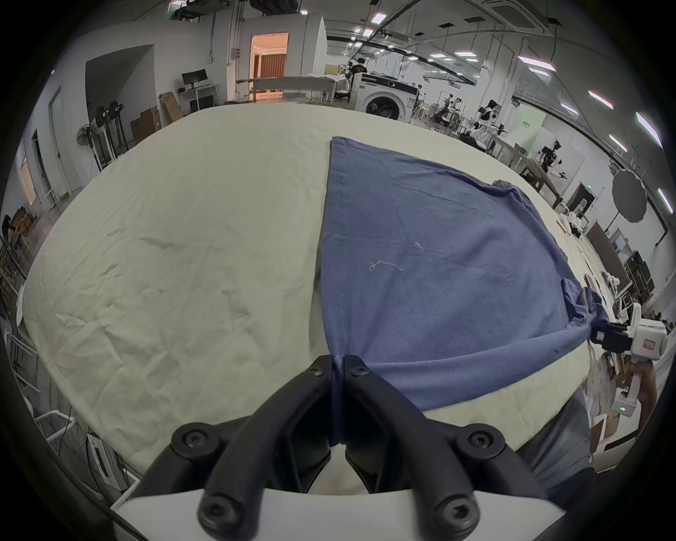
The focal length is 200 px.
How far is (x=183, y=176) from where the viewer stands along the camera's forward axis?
0.231 metres

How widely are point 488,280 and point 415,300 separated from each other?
12.1cm

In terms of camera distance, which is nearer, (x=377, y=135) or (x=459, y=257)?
(x=459, y=257)

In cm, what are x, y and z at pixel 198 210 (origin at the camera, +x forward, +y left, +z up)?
(19.1, 16.4, 7.2)

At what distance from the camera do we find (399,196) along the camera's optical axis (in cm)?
26.6

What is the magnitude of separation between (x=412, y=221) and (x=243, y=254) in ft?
0.648

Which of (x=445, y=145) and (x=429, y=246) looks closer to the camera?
(x=429, y=246)

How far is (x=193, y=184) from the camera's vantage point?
0.221 meters

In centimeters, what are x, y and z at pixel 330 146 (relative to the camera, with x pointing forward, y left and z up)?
(34.0, 1.6, 24.1)

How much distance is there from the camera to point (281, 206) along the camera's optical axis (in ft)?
0.695

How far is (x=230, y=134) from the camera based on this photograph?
36.2cm

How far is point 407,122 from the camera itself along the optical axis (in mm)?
1636

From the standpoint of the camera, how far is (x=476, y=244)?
236 millimetres

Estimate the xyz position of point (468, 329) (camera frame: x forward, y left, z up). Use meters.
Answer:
(0.166, -0.129, -0.058)

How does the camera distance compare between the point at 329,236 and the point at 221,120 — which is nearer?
the point at 329,236

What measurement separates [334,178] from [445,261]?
7.23 inches

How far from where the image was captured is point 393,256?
196 mm

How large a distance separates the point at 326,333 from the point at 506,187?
22.17 inches

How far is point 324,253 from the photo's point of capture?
0.591 feet

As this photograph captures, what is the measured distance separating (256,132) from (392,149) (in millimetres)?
324

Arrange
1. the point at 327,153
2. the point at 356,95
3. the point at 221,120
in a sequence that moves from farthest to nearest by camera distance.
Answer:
the point at 356,95 > the point at 221,120 > the point at 327,153

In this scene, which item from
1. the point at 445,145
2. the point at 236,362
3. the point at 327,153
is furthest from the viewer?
the point at 445,145

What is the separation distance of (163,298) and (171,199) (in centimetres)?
15.7
